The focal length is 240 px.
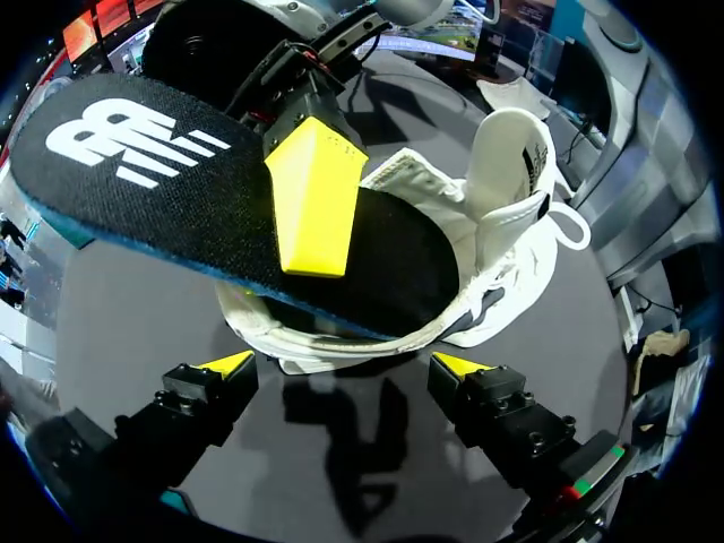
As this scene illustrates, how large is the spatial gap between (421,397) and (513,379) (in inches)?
4.94

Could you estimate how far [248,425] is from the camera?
15.8 cm

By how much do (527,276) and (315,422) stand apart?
0.204m

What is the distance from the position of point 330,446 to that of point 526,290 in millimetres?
201

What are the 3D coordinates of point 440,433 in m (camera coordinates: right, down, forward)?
(0.072, 0.136, 0.157)

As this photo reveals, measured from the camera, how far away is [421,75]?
466mm

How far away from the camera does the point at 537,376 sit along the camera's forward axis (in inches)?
6.73

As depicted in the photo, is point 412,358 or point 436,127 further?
point 436,127

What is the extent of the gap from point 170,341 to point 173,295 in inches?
1.98

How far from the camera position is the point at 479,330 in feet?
0.550

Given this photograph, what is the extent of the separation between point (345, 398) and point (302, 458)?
2.63 inches

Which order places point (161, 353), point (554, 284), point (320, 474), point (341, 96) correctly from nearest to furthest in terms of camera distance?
point (320, 474), point (161, 353), point (554, 284), point (341, 96)

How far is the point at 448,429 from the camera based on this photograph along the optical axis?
0.158m

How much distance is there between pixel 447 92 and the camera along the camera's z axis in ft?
1.370

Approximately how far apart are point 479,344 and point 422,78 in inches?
24.65

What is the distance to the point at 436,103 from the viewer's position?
1.245 ft

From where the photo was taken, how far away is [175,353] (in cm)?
18.0

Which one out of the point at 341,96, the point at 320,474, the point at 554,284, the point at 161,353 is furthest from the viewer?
the point at 341,96

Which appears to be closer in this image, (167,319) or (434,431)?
(434,431)

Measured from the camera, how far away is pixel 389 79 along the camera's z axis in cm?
43.3

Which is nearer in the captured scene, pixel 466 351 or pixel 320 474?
pixel 320 474

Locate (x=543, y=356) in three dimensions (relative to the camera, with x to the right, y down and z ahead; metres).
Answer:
(0.196, 0.089, 0.179)

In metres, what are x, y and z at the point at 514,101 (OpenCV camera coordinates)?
(1.253, -1.329, 1.197)
